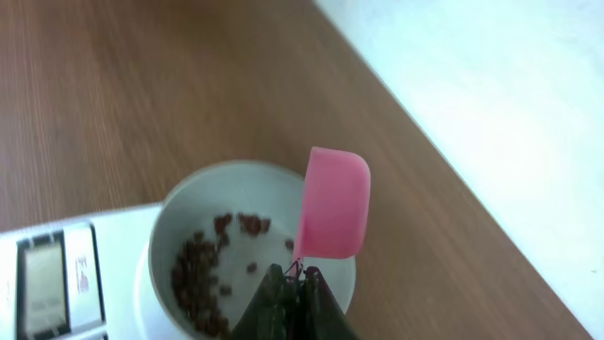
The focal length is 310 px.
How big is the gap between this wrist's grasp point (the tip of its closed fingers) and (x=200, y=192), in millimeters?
122

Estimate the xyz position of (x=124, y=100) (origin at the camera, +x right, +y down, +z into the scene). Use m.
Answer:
(-0.179, -0.070, 0.311)

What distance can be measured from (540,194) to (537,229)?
0.150ft

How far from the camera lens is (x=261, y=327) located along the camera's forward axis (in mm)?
60

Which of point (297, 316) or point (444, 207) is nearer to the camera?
point (297, 316)

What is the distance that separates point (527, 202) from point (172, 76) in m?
0.470

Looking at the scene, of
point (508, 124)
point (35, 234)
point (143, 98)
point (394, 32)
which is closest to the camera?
point (35, 234)

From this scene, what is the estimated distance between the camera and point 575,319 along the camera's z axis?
1.217ft

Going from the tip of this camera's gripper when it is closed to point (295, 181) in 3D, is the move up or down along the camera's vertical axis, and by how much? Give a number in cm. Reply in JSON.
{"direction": "up", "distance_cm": 2.6}

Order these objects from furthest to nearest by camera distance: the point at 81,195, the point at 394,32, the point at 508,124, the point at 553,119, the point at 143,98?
the point at 394,32, the point at 508,124, the point at 553,119, the point at 143,98, the point at 81,195

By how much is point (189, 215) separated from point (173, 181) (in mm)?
95

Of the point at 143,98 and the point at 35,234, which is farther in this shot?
the point at 143,98

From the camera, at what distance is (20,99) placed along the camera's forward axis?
0.269m

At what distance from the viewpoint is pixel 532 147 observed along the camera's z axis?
1.242ft

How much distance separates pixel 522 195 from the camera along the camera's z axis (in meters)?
0.395

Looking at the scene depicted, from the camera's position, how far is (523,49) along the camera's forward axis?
371mm

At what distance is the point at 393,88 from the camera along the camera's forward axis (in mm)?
532

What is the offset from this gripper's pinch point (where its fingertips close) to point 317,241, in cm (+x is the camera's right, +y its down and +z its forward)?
(0.7, -1.0, 1.2)

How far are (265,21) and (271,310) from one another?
0.544 m

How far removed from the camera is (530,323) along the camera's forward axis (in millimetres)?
340

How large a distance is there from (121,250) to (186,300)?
0.064 m

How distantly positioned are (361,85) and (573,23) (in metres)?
0.268

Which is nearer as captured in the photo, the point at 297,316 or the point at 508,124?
the point at 297,316

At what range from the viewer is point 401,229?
35.0 centimetres

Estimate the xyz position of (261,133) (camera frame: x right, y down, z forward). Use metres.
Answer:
(-0.044, -0.042, 0.357)

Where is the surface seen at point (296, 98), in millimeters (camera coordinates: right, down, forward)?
(-4, -98, 425)

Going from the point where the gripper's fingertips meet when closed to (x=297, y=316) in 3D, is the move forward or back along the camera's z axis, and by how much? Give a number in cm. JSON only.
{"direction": "back", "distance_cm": 2.7}
